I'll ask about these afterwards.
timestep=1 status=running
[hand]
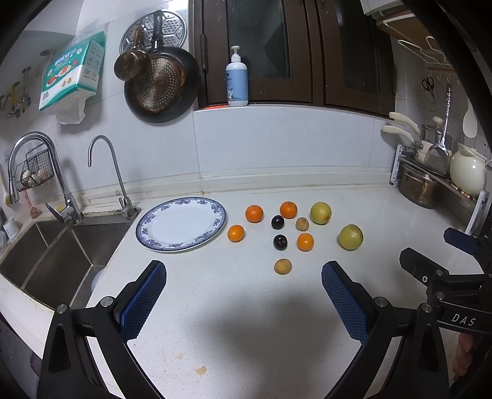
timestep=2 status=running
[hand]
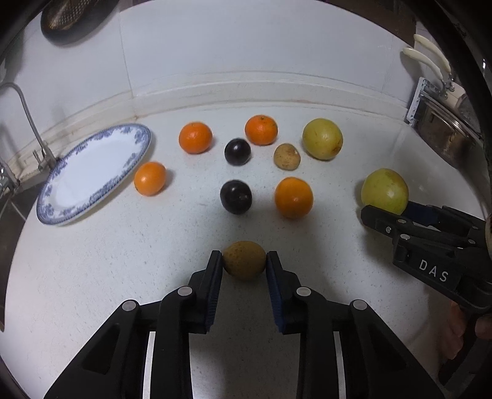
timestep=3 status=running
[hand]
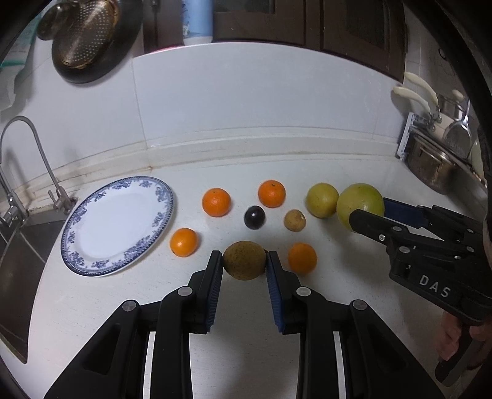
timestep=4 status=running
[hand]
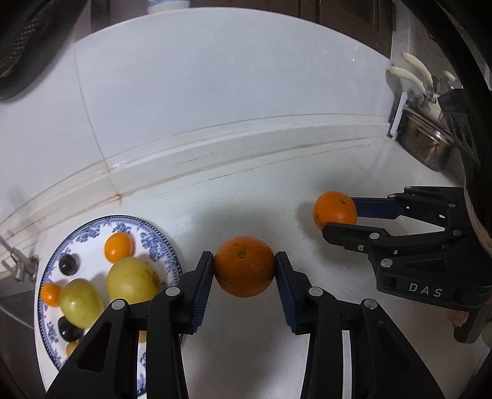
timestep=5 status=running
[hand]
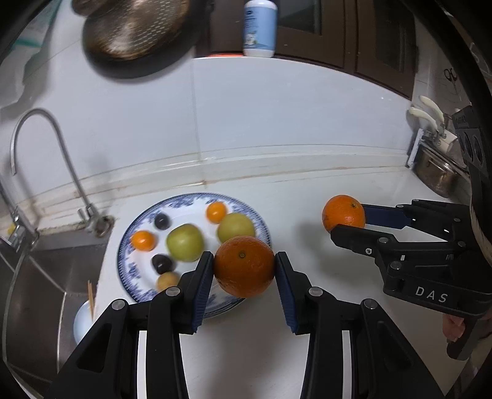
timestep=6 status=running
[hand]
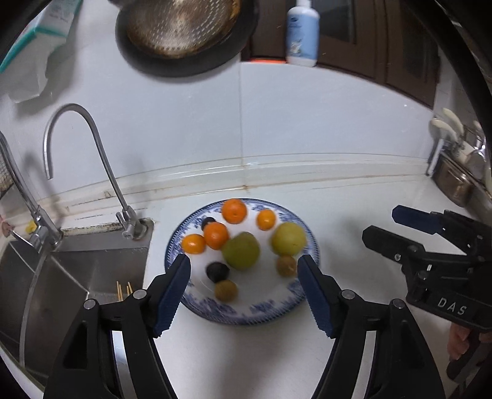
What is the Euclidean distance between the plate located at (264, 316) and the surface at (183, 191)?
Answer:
approximately 286 millimetres
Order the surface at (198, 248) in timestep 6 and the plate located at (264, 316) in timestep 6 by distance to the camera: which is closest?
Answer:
the plate located at (264, 316) in timestep 6
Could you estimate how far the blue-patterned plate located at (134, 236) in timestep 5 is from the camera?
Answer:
approximately 234 millimetres
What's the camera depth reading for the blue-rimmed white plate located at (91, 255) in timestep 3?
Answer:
approximately 201 millimetres
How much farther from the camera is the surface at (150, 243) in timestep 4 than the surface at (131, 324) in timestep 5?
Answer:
122 millimetres
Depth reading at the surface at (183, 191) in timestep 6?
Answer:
approximately 377 millimetres
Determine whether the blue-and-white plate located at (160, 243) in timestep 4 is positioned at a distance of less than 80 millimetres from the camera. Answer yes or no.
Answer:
no
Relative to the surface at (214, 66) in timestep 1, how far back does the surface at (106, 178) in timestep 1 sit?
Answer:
approximately 85 millimetres
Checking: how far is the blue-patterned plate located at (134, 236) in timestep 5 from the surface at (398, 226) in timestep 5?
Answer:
approximately 316 millimetres
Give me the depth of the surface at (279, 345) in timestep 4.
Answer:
approximately 125 millimetres
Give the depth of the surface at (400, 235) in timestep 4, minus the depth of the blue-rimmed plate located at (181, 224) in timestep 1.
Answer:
-232 millimetres
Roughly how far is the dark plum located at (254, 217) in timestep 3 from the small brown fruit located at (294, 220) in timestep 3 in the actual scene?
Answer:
approximately 51 millimetres
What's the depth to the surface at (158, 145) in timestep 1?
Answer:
approximately 502 millimetres
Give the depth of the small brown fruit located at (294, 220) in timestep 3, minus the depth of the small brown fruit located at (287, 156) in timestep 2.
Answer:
49 millimetres
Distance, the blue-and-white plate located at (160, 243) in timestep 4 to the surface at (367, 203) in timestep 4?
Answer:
approximately 207 millimetres
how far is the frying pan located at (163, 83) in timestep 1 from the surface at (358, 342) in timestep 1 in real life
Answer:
approximately 649 millimetres
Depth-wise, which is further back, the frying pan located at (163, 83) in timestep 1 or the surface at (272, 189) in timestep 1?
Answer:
the surface at (272, 189) in timestep 1
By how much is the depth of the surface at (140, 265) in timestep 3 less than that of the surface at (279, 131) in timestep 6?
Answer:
140 millimetres
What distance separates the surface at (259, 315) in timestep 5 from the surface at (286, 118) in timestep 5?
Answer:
approximately 351 millimetres
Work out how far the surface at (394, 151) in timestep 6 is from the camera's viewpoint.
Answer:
approximately 407 millimetres
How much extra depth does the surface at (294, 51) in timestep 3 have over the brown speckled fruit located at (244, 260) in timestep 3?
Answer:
approximately 161 millimetres
